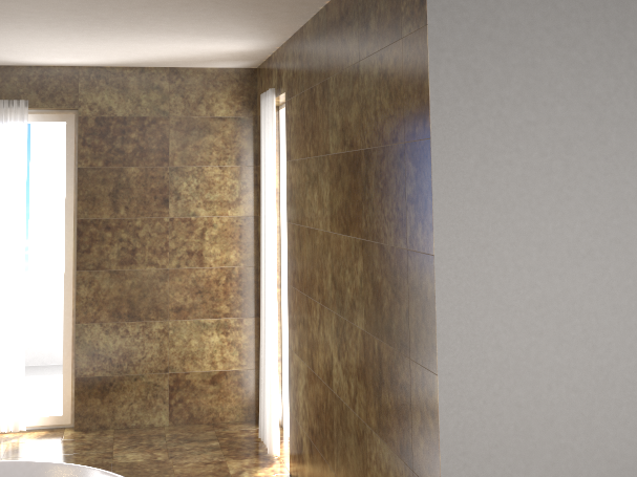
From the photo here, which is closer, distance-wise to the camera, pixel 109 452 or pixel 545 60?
pixel 545 60

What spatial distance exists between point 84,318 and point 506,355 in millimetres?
4100

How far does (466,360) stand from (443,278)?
0.84ft

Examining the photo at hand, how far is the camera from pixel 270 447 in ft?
18.9

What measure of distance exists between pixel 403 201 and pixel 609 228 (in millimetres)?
661

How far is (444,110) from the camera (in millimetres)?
2814

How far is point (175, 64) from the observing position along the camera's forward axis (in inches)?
246

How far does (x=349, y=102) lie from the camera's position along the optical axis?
380cm

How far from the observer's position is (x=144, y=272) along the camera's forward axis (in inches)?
253

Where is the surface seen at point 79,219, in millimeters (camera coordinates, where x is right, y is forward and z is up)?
(-1662, 6310, 133)

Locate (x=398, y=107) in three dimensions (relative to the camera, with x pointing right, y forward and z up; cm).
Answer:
(28, 313, 45)

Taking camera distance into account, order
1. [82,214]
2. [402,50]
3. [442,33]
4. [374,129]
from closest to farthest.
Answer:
[442,33], [402,50], [374,129], [82,214]

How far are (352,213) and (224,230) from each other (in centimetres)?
281

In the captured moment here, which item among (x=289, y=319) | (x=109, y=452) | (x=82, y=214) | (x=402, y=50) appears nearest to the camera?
(x=402, y=50)

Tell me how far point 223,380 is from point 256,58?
7.46 feet

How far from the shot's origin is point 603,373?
9.73 feet

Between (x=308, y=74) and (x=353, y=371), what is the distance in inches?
62.7

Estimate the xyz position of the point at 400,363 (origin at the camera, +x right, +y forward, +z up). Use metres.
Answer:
(0.28, 3.23, -0.42)

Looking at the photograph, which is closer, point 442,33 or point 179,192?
point 442,33

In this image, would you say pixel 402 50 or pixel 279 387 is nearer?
pixel 402 50

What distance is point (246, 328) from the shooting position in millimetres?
6596

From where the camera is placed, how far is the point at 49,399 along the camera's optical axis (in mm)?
7422

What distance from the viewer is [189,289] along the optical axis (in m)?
6.49
